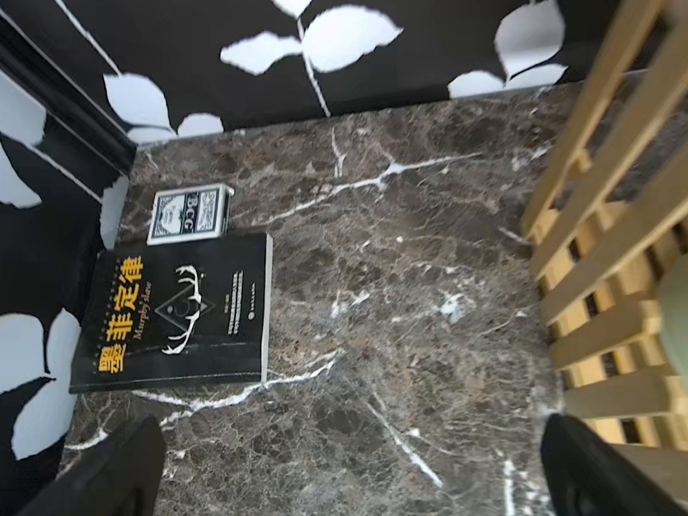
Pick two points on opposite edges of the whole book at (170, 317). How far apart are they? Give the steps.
Real size ≈ 14.5 cm
Endpoints: (166, 244), (175, 385)
Size in the image = √((175 - 166)² + (385 - 244)²) = 141 px
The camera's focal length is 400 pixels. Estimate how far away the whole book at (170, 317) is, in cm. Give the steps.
Depth = focal length · real size / size in the image = 400 · 14.5 / 141 = 41.1 cm
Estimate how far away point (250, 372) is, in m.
0.383
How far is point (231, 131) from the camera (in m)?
0.542
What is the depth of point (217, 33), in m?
0.419
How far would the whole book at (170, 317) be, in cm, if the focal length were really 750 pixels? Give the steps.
Depth = focal length · real size / size in the image = 750 · 14.5 / 141 = 77.1 cm
